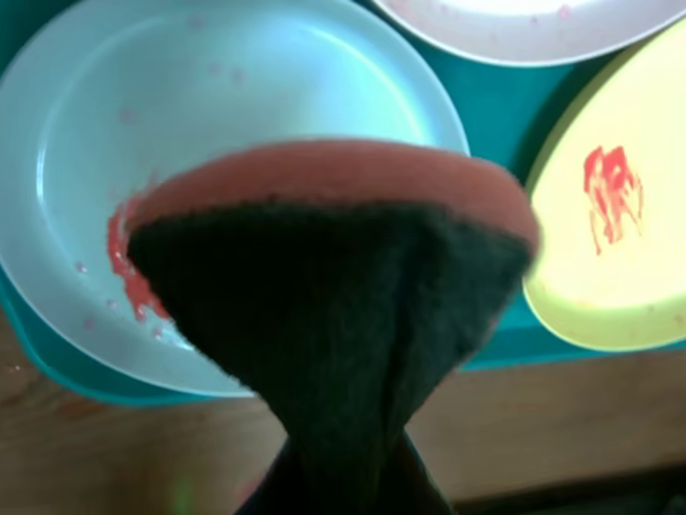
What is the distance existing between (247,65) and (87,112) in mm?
60

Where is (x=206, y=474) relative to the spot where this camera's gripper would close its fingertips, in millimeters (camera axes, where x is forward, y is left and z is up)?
(213, 91, -111)

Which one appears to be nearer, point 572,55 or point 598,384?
point 572,55

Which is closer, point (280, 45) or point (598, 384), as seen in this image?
point (280, 45)

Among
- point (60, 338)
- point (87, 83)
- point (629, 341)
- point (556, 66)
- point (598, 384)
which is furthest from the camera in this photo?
point (598, 384)

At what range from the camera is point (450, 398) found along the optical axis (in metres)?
0.300

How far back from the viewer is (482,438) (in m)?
0.332

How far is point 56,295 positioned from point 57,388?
0.078m

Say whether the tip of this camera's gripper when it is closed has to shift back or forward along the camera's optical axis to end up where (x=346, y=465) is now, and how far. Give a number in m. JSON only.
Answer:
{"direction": "back", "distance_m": 0.032}

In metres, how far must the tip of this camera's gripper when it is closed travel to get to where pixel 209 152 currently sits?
0.125

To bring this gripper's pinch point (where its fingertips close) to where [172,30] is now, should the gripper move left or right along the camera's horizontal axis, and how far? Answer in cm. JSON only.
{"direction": "left", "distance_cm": 5.7}

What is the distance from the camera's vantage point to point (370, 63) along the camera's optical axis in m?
0.169

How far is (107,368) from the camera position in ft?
0.750

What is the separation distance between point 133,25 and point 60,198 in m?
0.075

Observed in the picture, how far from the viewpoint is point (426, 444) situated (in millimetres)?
325

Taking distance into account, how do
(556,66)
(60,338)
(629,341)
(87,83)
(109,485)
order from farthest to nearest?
(109,485) > (629,341) > (60,338) > (556,66) > (87,83)

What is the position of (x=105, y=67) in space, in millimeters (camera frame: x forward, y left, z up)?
(159, 82, 65)

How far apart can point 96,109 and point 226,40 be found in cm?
5.4

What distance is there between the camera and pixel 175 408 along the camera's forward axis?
0.884 feet

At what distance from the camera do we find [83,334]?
8.04 inches

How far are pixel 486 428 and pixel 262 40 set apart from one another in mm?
287

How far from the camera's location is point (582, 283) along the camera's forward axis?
0.252m

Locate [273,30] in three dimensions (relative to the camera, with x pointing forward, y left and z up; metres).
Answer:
(0.158, 0.024, 0.077)

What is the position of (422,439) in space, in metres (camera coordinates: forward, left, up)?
(0.322, -0.055, -0.127)

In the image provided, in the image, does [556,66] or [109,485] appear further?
[109,485]

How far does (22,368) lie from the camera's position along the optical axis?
23.3cm

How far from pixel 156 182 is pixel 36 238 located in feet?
0.174
